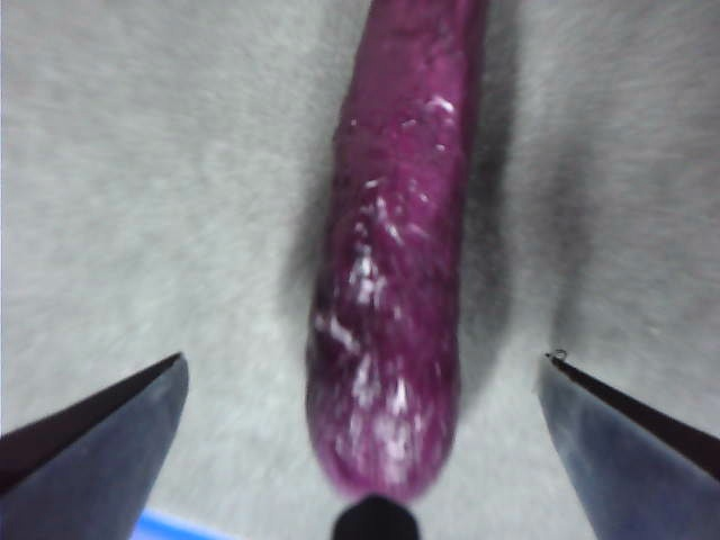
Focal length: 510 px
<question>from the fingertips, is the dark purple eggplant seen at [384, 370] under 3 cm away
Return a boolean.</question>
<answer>True</answer>
